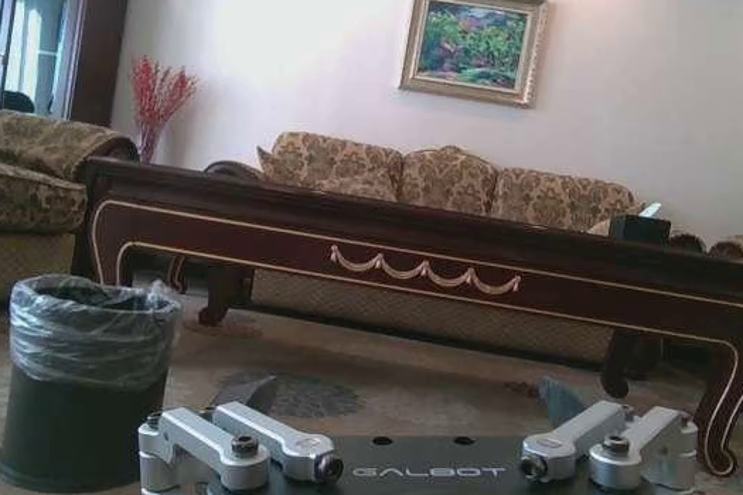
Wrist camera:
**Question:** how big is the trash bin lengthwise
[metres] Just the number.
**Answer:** 0.336

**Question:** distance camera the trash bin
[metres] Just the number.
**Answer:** 0.753

